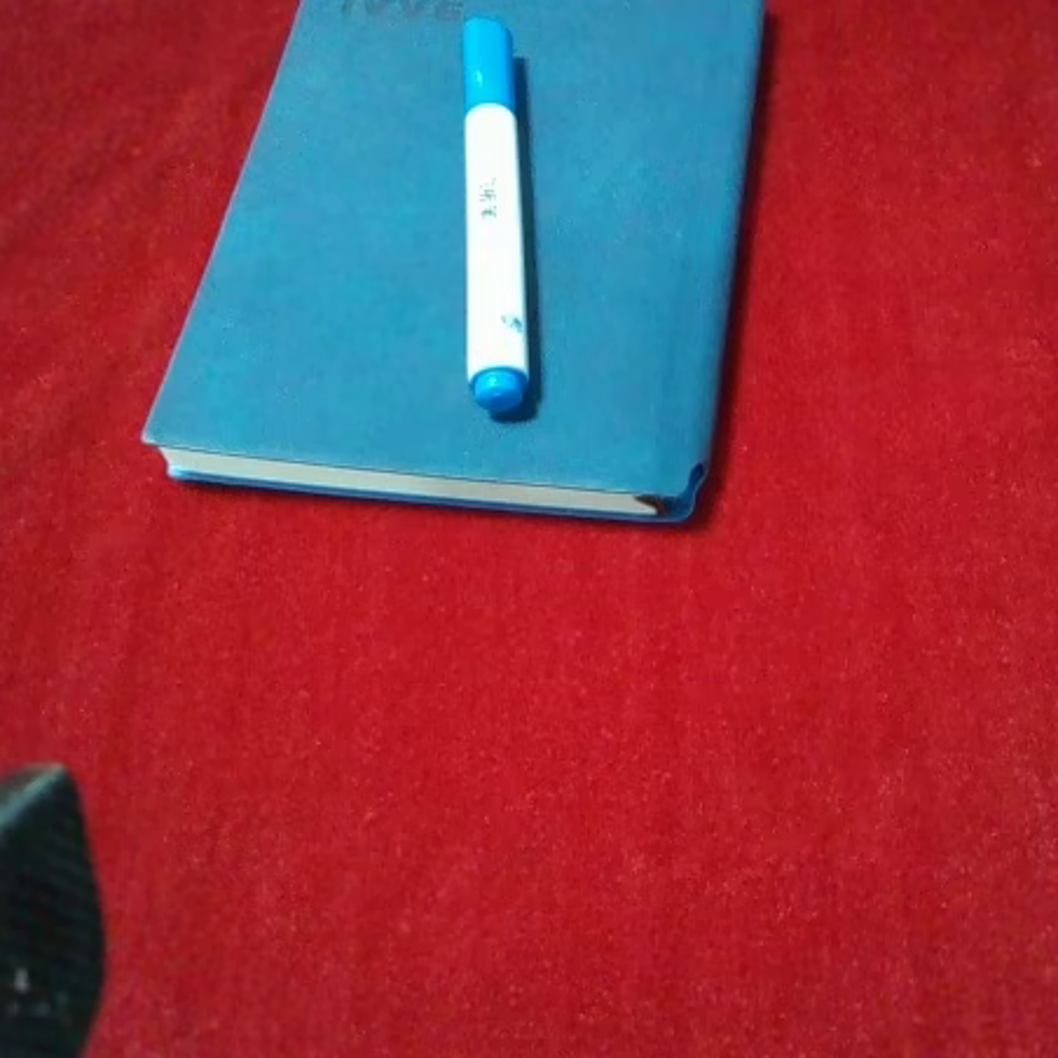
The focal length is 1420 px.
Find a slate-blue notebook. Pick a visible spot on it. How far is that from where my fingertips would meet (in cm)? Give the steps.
Where the fingertips would meet: pixel (665, 851), depth ≈ 12.4 cm
Slate-blue notebook: pixel (314, 378), depth ≈ 39.1 cm
Ahead = object depth - fingertip depth = 39.1 - 12.4 = 26.7 cm
Right of the fingertips ≈ -8.9 cm
Down from the fingertips ≈ -6.5 cm
Total distance = √(ahead² + right² + down²) = √(26.7² + (-8.9)² + (-6.5)²) = 28.9 cm
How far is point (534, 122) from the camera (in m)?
0.441
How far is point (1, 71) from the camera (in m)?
0.481
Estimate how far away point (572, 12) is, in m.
0.467
